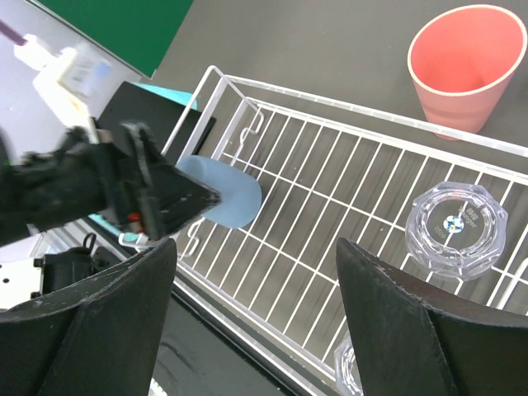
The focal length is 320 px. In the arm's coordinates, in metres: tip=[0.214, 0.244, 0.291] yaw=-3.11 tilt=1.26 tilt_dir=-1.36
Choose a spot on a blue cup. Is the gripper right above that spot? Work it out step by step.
Blue cup: pixel (241, 194)
Spot straight below the gripper: (367, 287)
Error right in the picture: about -0.128 m
Error up in the picture: about 0.110 m
Picture right, in the arm's axes = (cos(yaw), sin(yaw)) = (cos(-3.11), sin(-3.11)) = (-1.000, -0.032)
Picture up, in the arm's axes = (-sin(yaw), cos(yaw)) = (0.032, -1.000)
Move = error right * picture right + error up * picture up = -0.128 * (-1.000, -0.032) + 0.110 * (0.032, -1.000) = (0.132, -0.106) m
New position = tip + move = (0.214, 0.244) + (0.132, -0.106) = (0.346, 0.138) m
Distance to move = sqrt(0.132^2 + (-0.106)^2) = 0.169 m
Lined up (within 0.02 m)? 0.169 >= 0.02, so no
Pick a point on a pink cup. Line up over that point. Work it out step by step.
Pink cup: pixel (464, 57)
Spot straight below the gripper: (367, 287)
Error right in the picture: about 0.133 m
Error up in the picture: about 0.215 m
Picture right, in the arm's axes = (cos(yaw), sin(yaw)) = (cos(-3.11), sin(-3.11)) = (-1.000, -0.032)
Picture up, in the arm's axes = (-sin(yaw), cos(yaw)) = (0.032, -1.000)
Move = error right * picture right + error up * picture up = 0.133 * (-1.000, -0.032) + 0.215 * (0.032, -1.000) = (-0.126, -0.219) m
New position = tip + move = (0.214, 0.244) + (-0.126, -0.219) = (0.088, 0.025) m
Distance to move = sqrt((-0.126)^2 + (-0.219)^2) = 0.253 m
Lined up before the move (within 0.02 m)? 0.253 >= 0.02, so no
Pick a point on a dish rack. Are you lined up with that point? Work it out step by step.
Dish rack: pixel (336, 179)
Spot straight below the gripper: (367, 287)
Error right in the picture: about -0.027 m
Error up in the picture: about 0.140 m
Picture right, in the arm's axes = (cos(yaw), sin(yaw)) = (cos(-3.11), sin(-3.11)) = (-1.000, -0.032)
Picture up, in the arm's axes = (-sin(yaw), cos(yaw)) = (0.032, -1.000)
Move = error right * picture right + error up * picture up = -0.027 * (-1.000, -0.032) + 0.140 * (0.032, -1.000) = (0.031, -0.139) m
New position = tip + move = (0.214, 0.244) + (0.031, -0.139) = (0.245, 0.105) m
Distance to move = sqrt(0.031^2 + (-0.139)^2) = 0.142 m
Lined up (within 0.02 m)? 0.142 >= 0.02, so no
